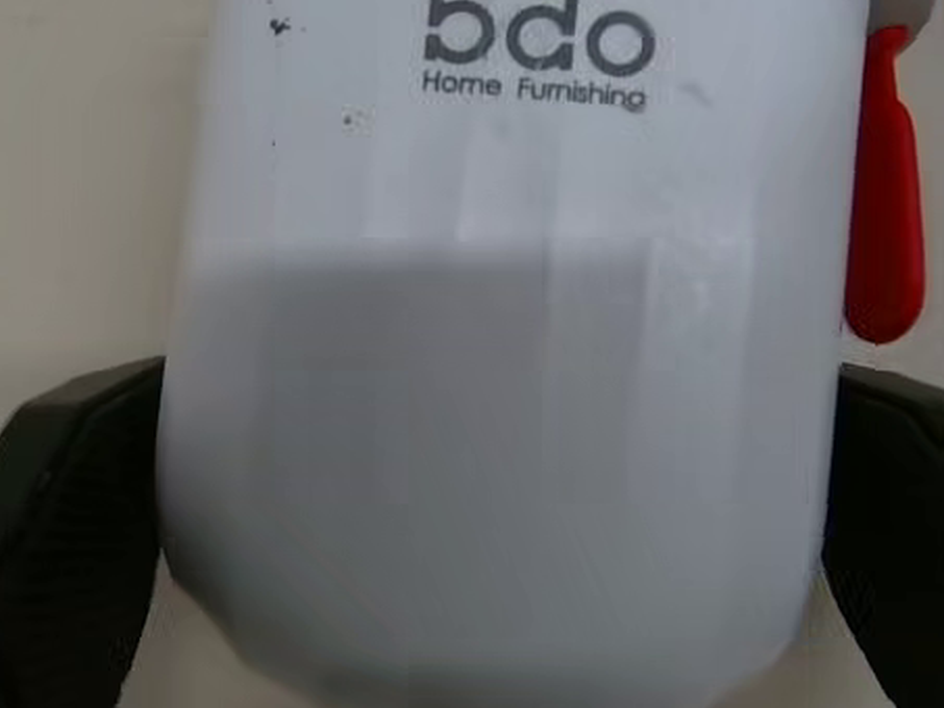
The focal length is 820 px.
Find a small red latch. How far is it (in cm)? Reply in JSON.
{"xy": [888, 259], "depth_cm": 8.0}
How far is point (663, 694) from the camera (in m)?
0.067
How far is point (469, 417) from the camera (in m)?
0.067
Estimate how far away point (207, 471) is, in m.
0.071
